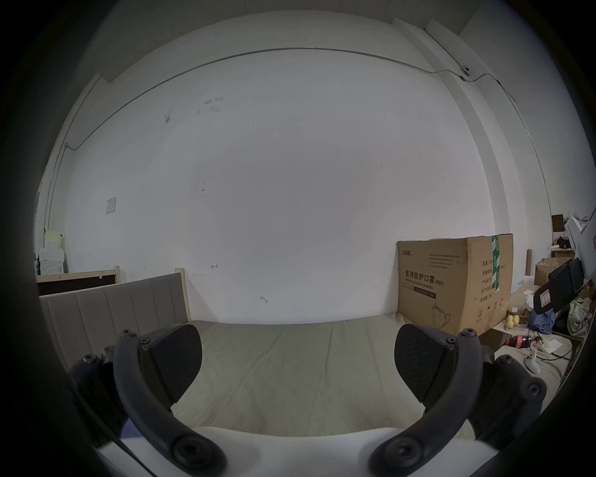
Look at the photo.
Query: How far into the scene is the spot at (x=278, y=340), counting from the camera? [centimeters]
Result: 84.8 centimeters
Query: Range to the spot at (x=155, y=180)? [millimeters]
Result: 1142 millimeters
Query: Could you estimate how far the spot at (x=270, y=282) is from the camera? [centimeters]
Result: 110.5 centimeters
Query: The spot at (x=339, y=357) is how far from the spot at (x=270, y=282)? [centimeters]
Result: 62.8 centimeters
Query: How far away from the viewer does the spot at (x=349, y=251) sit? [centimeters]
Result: 111.0 centimeters
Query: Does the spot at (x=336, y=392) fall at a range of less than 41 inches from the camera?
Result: yes
